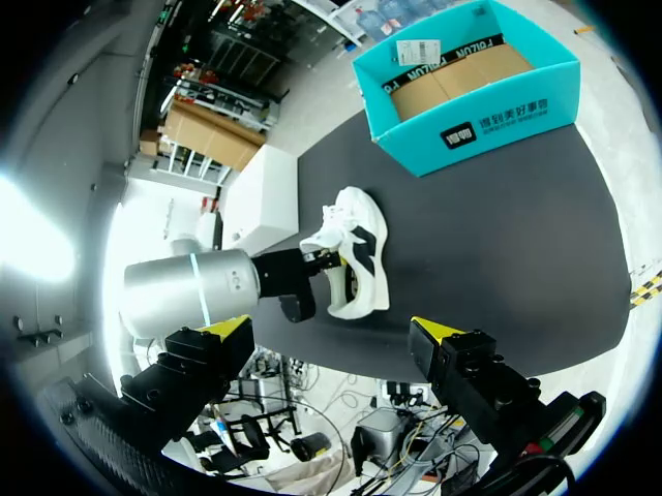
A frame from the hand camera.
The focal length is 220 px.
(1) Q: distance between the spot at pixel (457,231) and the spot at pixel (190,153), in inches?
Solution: 203.2 inches.
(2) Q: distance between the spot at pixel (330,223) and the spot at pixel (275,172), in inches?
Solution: 14.3 inches.
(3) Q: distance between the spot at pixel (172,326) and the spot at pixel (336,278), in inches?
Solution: 12.6 inches.
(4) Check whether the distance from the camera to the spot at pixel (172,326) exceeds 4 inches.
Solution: Yes.
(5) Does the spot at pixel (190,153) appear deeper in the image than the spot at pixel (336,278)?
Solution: Yes.
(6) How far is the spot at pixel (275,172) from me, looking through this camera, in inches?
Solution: 26.7 inches.
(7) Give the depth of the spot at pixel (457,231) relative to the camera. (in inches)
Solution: 13.6 inches.
